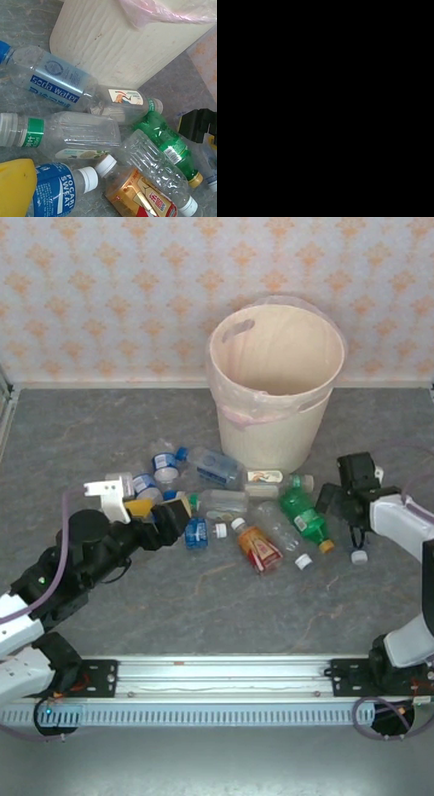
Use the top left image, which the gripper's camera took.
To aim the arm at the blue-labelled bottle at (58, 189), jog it 8.9 cm to the left and 12.9 cm down.
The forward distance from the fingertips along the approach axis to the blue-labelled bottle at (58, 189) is 9.4 cm.
